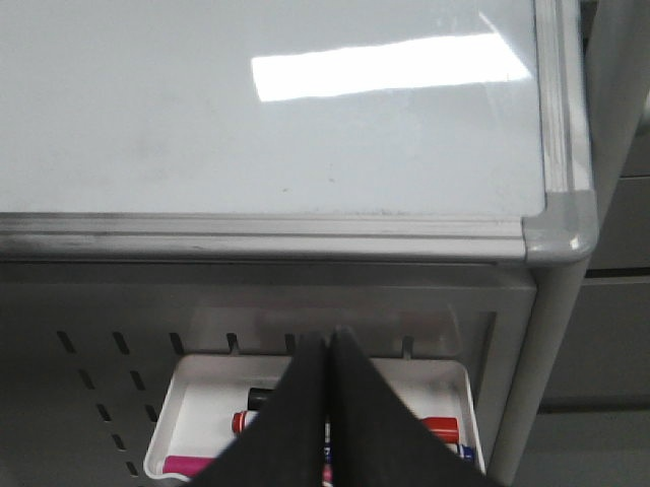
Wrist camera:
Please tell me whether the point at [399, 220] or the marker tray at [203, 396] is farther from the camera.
the marker tray at [203, 396]
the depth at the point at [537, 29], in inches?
approximately 9.4in
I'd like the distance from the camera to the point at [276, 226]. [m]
approximately 0.229m
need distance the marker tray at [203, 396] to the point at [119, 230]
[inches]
approximately 6.3in
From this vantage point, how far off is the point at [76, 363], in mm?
approximately 363mm
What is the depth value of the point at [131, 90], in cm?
approximately 24.8cm
